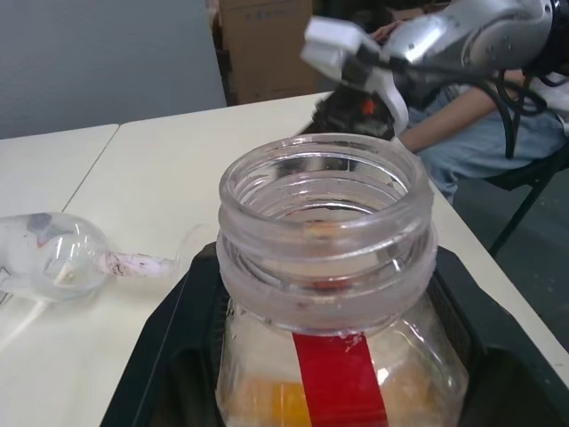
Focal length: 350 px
Operator: Which of these is closer to the viewer: the spot at pixel (502, 172) or the spot at pixel (100, 325)? Tell me briefly.
Robot: Closer: the spot at pixel (100, 325)
Operator: Relative to the camera, is the spot at pixel (497, 307) farther off than the spot at pixel (468, 26)? (yes/no)
Robot: no
Operator: Determine whether the spot at pixel (363, 78) is positioned farther from the camera than the spot at pixel (454, 327). (yes/no)
Robot: yes
Operator: Let me check the distance from the spot at pixel (100, 325) to the spot at pixel (497, 307). A rough figure will do. Tell me briefly.
Robot: Roughly 25 centimetres.
Operator: What distance is there between the spot at pixel (454, 327) and the spot at pixel (468, 26)? A rough figure will do. Tell me briefly.
Robot: 27 centimetres or so.
Operator: Can you tell how far the spot at pixel (500, 56) is from the camera? A rough figure will do. Tell me briefly.
Robot: Approximately 27 centimetres.
Operator: Can you measure the spot at pixel (500, 56) to the spot at pixel (502, 172)? A rough figure will do. Tell me briefly.
Robot: Around 74 centimetres.
